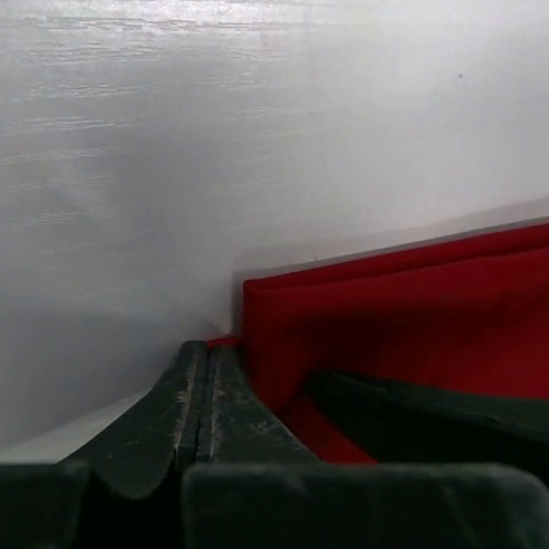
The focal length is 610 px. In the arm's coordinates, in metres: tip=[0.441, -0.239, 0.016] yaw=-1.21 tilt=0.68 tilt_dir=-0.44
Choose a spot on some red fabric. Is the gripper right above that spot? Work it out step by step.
Red fabric: at (543, 310)
Where the gripper would land: (207, 350)
Offset right in the image ≈ 0.120 m
Offset up in the image ≈ -0.015 m, after correcting for the viewing angle (in raw pixels, the point is above the landing spot)
Image right, in the arm's axes = (cos(yaw), sin(yaw)) = (cos(-1.21), sin(-1.21)) = (0.353, -0.936)
Image up, in the arm's axes = (-sin(yaw), cos(yaw)) = (0.936, 0.353)
Move = offset right × image right + offset up × image up = 0.120 × (0.353, -0.936) + (-0.015) × (0.936, 0.353) = (0.028, -0.118) m
Target = tip + move = (0.441, -0.239) + (0.028, -0.118) = (0.469, -0.357) m
Length of the move = √(0.028² + (-0.118)²) = 0.121 m
Lined up (within 0.02 m)? 0.121 ≥ 0.02, so no
